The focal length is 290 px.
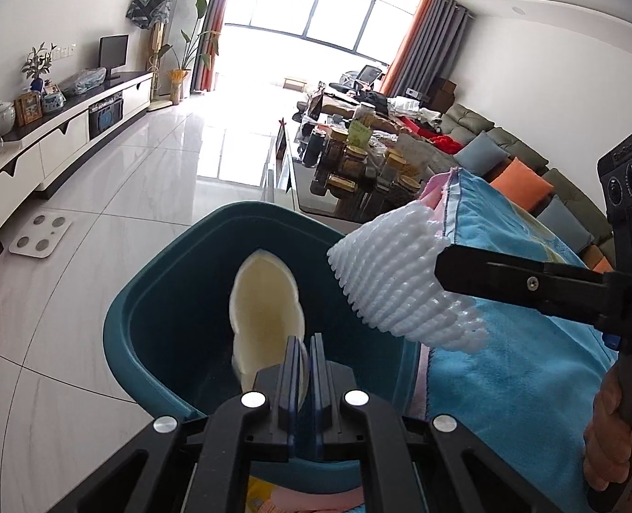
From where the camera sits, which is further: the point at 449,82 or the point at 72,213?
the point at 449,82

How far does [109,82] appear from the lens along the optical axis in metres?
1.398

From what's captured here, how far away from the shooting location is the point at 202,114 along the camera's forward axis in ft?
7.570

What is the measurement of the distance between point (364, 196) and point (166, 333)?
91.1cm

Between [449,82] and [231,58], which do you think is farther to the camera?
[231,58]

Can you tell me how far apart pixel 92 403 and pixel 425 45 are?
4.205 m

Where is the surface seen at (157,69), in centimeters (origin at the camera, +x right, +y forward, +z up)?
(-153.0, 203.5, 188.2)

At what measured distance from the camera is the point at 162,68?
83.95 inches

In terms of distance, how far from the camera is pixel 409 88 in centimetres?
304.6

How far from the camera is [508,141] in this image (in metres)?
1.867

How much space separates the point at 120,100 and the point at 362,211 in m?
1.875

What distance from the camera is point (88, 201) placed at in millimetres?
1063

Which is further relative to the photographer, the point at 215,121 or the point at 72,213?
the point at 215,121

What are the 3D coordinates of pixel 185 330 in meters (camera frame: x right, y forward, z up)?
(-0.108, 0.212, -0.060)

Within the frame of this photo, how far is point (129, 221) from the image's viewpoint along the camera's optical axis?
1.067 meters

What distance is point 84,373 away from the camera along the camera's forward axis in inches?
21.98

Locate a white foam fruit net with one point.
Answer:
(395, 277)

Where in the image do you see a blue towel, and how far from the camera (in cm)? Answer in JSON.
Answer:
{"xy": [510, 342], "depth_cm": 15.1}

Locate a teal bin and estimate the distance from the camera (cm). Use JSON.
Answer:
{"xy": [149, 277], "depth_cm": 16.7}

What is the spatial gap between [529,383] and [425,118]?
2.999m
